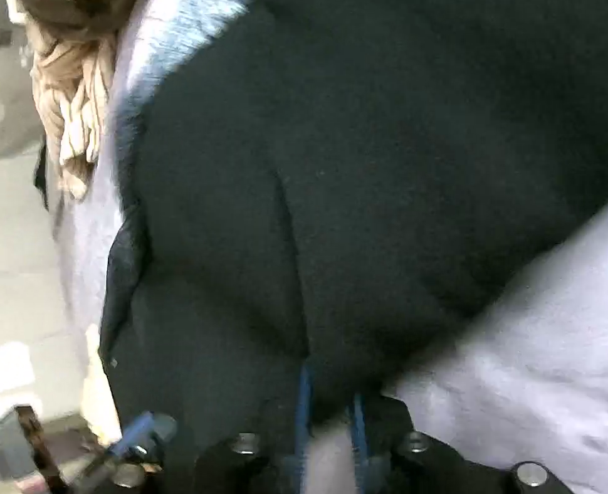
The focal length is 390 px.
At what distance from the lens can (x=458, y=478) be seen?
0.059 metres

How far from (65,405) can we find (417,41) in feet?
6.611

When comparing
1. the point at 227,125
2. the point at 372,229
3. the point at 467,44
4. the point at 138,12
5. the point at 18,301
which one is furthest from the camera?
the point at 18,301

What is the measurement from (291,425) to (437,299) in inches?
2.00

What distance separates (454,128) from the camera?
87mm

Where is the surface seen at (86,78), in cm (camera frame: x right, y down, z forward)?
(-28.4, -21.9, 40.5)

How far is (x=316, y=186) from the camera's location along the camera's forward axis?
0.121m

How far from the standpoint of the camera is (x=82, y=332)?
2.523 feet

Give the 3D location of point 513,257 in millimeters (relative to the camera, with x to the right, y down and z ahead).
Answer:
(51, 2, 84)

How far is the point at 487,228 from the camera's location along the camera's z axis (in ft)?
0.280

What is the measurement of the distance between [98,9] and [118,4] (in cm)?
2.7

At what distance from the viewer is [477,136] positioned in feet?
0.271

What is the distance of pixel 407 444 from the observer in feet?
0.229

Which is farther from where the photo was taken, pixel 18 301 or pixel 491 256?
pixel 18 301

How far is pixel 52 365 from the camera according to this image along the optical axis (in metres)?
1.509

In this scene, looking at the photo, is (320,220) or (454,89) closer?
(454,89)

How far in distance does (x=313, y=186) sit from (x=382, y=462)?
0.083 m

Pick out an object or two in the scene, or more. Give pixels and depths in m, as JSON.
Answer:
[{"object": "pants", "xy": [460, 108], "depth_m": 0.085}]
